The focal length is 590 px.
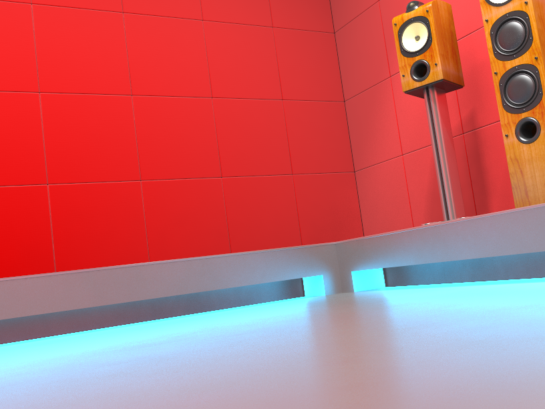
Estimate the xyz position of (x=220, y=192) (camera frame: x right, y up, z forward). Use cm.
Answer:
(-31, 7, 358)

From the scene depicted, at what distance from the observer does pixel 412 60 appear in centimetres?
273

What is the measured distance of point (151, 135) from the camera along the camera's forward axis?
3.43 m

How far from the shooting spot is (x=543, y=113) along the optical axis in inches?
85.5

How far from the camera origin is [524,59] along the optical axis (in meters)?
2.22

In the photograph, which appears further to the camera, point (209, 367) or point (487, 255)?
point (487, 255)

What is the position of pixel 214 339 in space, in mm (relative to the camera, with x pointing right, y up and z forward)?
(-142, -333, 1458)

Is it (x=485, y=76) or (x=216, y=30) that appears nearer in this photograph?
(x=485, y=76)

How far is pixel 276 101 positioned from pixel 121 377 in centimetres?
302

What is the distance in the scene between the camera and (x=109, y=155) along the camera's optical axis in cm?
330

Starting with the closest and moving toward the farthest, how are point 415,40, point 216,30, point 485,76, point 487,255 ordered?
point 487,255 → point 415,40 → point 485,76 → point 216,30

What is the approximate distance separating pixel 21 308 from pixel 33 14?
1769 mm

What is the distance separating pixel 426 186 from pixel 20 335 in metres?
2.30

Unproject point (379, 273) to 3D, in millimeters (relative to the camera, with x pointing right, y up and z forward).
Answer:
(526, -338, 2920)

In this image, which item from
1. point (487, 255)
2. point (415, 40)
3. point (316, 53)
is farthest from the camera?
point (316, 53)

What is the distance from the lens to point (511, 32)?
225 centimetres

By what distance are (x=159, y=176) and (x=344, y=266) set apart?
1.22 m

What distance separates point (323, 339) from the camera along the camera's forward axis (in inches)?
47.0

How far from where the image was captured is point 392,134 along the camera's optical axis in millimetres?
3716

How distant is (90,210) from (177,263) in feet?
2.94

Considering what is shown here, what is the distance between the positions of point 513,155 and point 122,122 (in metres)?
2.10

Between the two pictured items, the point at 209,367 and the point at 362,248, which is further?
the point at 362,248

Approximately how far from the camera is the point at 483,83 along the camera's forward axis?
3070 millimetres
